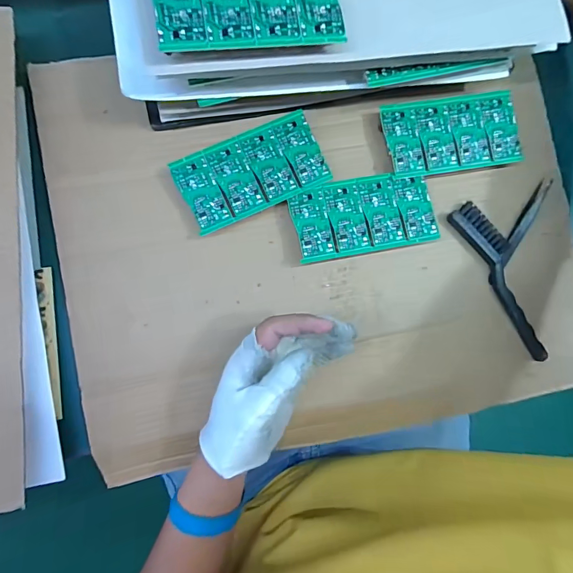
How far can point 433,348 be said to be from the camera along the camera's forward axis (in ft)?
1.259

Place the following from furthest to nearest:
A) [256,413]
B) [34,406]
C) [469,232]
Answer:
1. [469,232]
2. [34,406]
3. [256,413]

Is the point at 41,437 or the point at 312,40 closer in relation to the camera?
the point at 312,40

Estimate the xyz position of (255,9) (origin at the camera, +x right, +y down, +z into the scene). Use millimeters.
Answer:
(-23, -202, 281)

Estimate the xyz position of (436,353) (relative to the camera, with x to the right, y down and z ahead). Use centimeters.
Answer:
(14.9, 6.7, 38.4)

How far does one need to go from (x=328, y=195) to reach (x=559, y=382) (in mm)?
308

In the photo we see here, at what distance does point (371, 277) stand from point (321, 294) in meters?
0.054

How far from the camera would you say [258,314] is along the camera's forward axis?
372 millimetres

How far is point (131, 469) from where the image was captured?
1.175 ft

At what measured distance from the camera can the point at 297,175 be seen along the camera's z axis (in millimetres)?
363

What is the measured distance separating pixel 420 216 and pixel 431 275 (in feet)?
0.204

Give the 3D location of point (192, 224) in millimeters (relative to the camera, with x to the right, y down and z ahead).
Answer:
(-90, -59, 367)

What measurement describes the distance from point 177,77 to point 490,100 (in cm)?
30.4

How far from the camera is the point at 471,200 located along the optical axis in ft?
1.301

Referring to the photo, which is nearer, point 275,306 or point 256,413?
point 256,413

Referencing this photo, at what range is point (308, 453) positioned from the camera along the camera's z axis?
1.742 feet

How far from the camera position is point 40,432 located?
1.038 ft

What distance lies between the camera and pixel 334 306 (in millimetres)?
378

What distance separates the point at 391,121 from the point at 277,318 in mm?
227

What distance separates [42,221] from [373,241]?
31.0 cm

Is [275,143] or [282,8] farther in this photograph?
[275,143]

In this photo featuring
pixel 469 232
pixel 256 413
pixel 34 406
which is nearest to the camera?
pixel 256 413

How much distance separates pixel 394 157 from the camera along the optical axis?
0.373 metres
